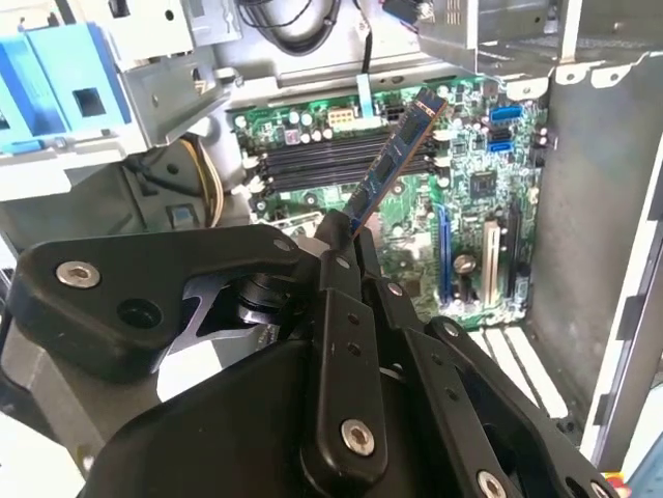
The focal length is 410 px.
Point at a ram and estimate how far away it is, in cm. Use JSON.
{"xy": [399, 155], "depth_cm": 14.4}
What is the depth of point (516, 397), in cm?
9.6
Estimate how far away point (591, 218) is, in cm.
28.1
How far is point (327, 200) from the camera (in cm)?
35.4
